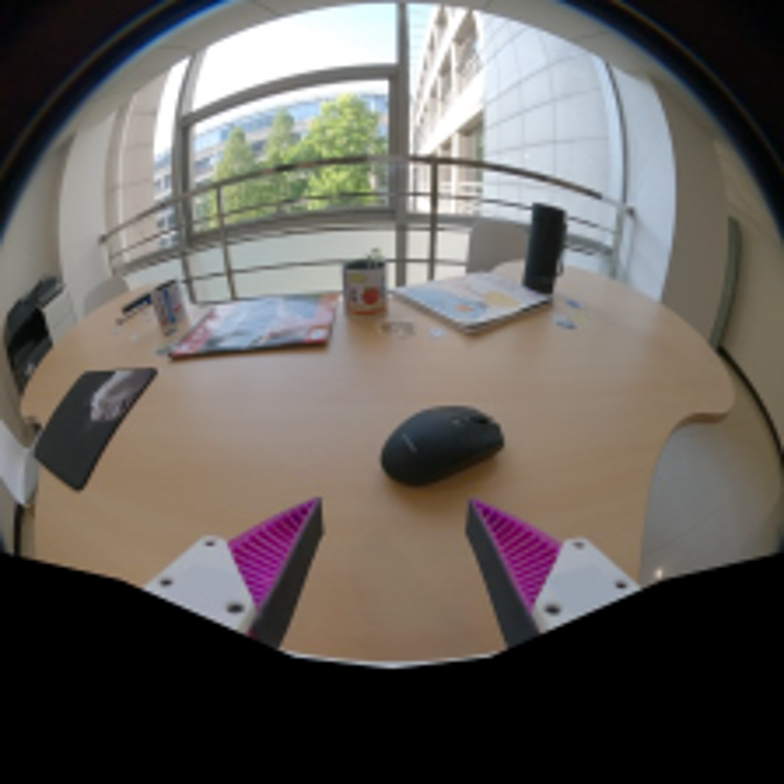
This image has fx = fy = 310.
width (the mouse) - 6 cm
